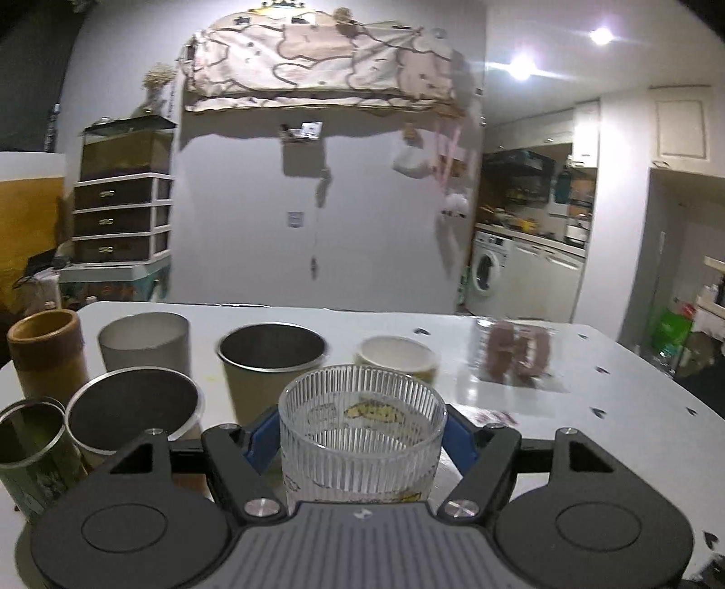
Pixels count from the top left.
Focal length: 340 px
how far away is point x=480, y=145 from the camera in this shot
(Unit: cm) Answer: 107.2cm
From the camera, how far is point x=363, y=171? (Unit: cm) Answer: 106.6cm
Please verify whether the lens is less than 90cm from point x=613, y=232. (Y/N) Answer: N
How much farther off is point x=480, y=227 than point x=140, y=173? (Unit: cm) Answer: 221.5cm
